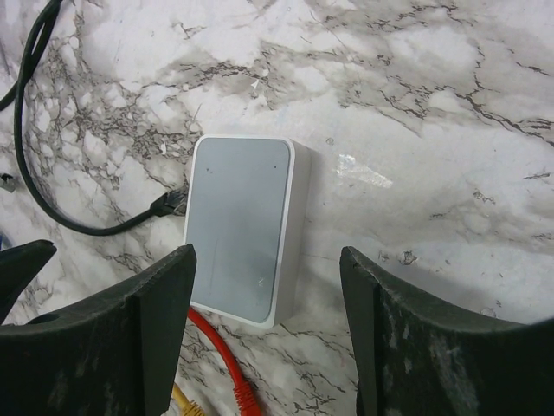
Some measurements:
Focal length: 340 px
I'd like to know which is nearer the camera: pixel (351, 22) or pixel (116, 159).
pixel (351, 22)
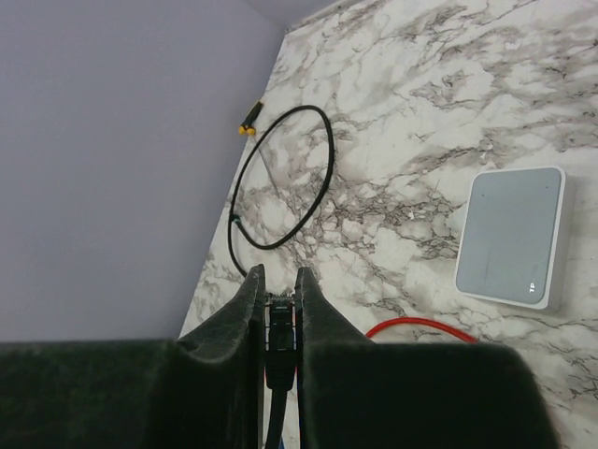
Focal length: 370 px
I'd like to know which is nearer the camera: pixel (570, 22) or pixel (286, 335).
pixel (286, 335)
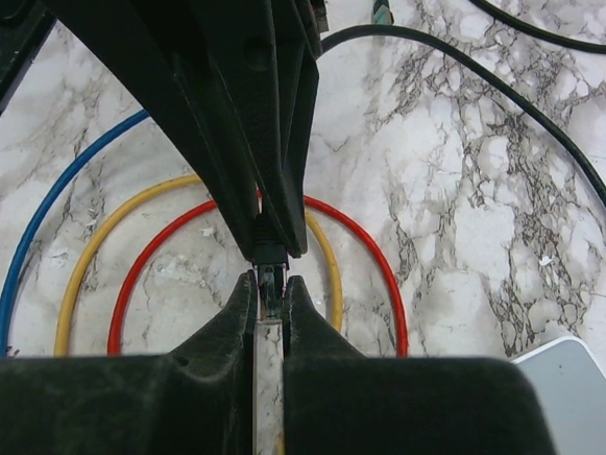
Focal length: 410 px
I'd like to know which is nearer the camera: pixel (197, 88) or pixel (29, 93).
pixel (197, 88)
